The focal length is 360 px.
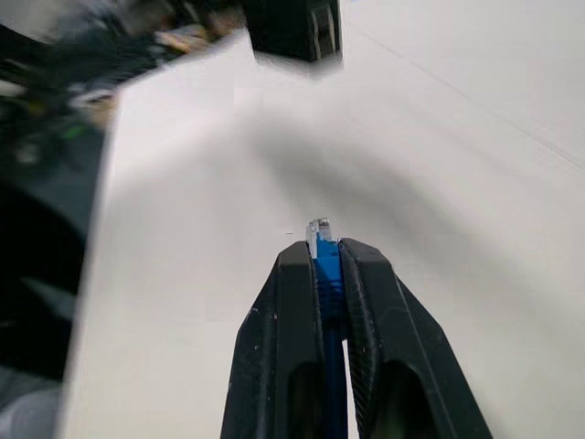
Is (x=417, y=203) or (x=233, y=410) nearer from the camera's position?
(x=233, y=410)

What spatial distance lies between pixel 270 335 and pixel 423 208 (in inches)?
8.25

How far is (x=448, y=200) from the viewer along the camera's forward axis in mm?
244

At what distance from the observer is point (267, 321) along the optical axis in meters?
0.067

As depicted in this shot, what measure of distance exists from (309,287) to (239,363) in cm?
2.0

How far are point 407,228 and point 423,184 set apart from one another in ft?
0.143

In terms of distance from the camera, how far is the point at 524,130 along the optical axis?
26.8 cm

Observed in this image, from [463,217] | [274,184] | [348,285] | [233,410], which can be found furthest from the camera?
[274,184]

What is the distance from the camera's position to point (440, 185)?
25.6 centimetres

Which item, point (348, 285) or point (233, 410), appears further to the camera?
point (348, 285)

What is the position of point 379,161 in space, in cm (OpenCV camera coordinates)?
(7.5, -4.9, 29.6)

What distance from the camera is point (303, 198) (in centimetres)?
29.1

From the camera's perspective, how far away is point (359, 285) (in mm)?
71

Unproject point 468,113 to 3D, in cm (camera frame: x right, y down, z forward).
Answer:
(15.4, -9.1, 30.2)

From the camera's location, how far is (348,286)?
0.076 m

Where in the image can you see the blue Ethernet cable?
(320,245)

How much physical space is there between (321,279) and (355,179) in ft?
0.703

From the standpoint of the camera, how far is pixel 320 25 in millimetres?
146
